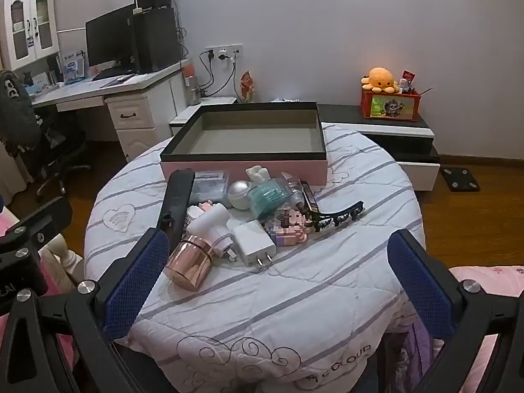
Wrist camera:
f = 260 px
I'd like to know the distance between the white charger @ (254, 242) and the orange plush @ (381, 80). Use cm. 126.5
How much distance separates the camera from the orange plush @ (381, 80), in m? 1.292
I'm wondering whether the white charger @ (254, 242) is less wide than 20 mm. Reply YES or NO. NO
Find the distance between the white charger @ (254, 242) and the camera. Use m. 0.304
